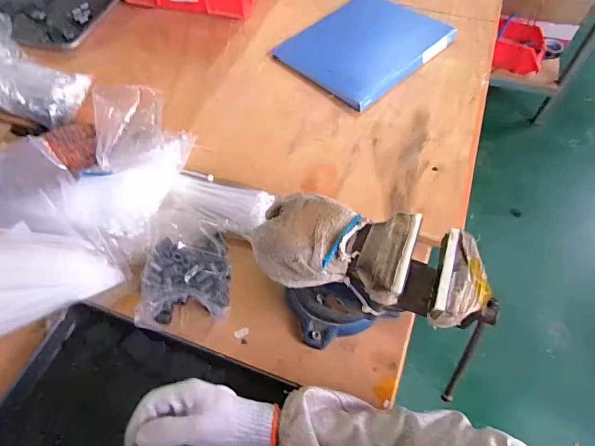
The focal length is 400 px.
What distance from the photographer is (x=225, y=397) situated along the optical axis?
422mm

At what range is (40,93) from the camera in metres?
0.68

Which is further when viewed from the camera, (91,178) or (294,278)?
(91,178)

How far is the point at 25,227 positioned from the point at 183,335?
0.30 metres

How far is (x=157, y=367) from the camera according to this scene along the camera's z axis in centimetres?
51.1

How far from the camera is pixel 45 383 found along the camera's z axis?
501 mm

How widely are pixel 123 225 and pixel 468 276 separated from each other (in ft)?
1.54

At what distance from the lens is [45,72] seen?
67.6cm

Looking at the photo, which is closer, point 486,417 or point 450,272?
point 450,272

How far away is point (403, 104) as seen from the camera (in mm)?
752

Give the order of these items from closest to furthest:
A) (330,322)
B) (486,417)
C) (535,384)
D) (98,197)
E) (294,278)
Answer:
(294,278), (330,322), (98,197), (535,384), (486,417)

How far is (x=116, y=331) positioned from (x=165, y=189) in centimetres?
22.3

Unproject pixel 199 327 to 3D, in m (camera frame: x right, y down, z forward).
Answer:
(-0.131, 0.139, 0.542)

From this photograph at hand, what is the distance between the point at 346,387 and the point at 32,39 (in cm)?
91.0

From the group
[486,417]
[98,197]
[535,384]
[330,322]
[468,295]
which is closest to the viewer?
[468,295]

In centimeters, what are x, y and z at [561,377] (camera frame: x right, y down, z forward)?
(97.1, 56.9, 149.0)

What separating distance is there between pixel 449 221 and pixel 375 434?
0.33m

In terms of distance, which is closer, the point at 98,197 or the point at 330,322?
the point at 330,322

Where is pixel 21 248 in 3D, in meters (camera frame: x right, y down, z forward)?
(-0.403, 0.037, 0.591)

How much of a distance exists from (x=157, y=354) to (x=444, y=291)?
0.36 metres

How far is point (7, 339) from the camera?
21.14 inches

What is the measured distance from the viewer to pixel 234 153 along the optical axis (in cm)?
68.5

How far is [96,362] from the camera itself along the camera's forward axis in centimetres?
51.4
